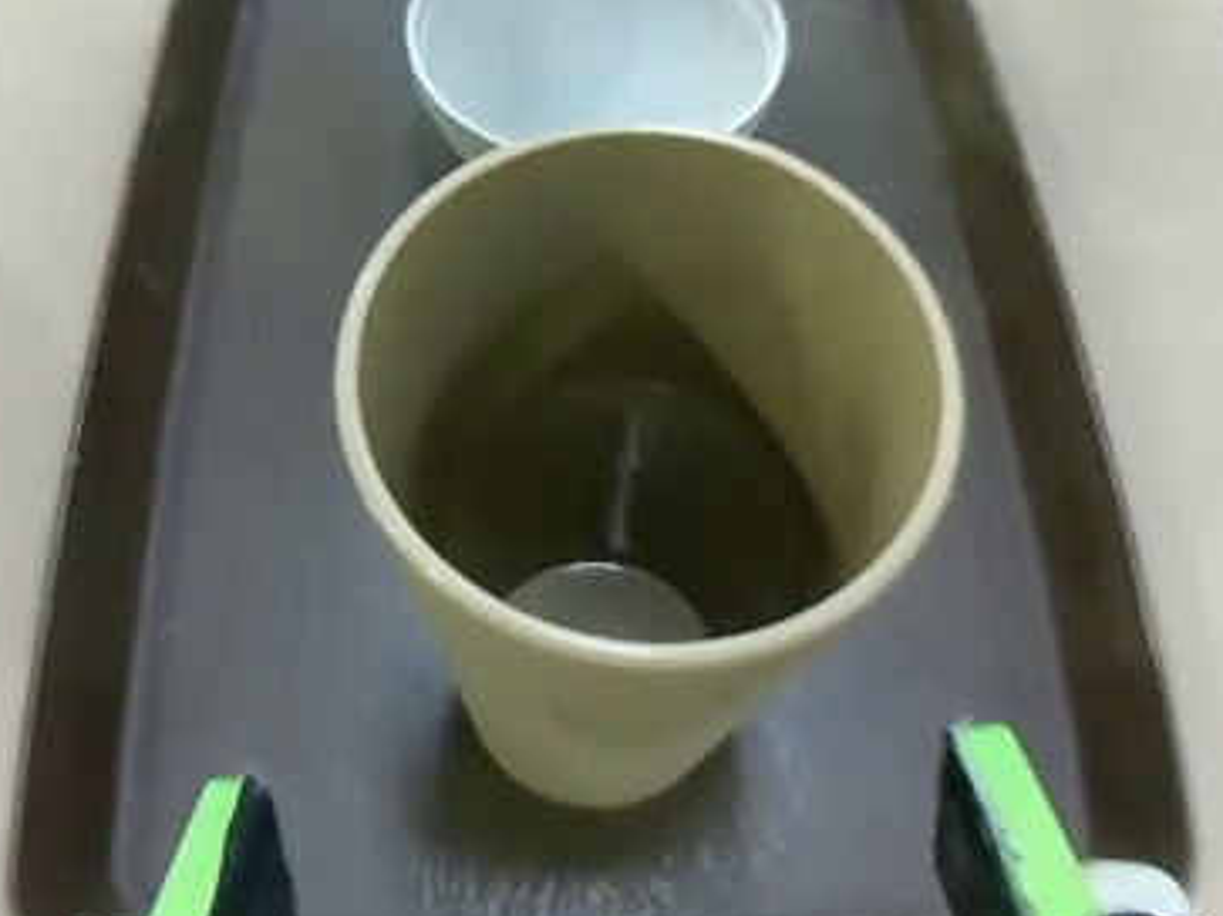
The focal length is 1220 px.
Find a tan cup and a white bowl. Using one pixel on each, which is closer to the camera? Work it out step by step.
Tan cup: pixel (530, 250), depth: about 20.7 cm
White bowl: pixel (560, 21), depth: about 39.8 cm
Depths: 20.7 < 39.8
Closer: tan cup
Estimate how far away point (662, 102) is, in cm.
39.9
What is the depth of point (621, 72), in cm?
40.3
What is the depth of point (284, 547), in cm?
32.3
